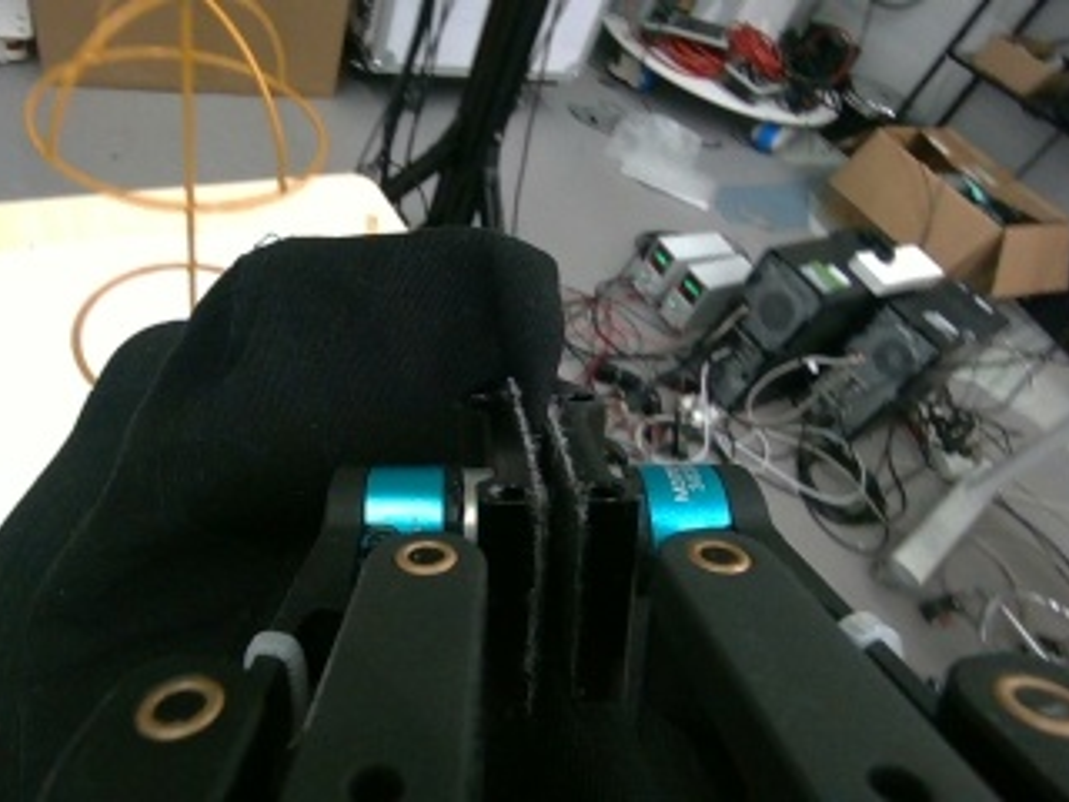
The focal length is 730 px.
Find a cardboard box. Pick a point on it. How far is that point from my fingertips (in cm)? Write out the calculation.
Where the fingertips would meet: at (508, 442), depth ≈ 11.2 cm
Cardboard box: at (1010, 258), depth ≈ 202.8 cm
Forward = object depth - fingertip depth = 202.8 - 11.2 = 191.6 cm
Right of the fingertips ≈ 156.7 cm
Down from the fingertips ≈ -40.3 cm
Total distance = √(forward² + right² + down²) = √(191.6² + 156.7² + (-40.3)²) = 250.8 cm
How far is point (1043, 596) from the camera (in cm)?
152.3
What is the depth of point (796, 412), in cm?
167.1
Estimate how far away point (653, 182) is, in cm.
226.8
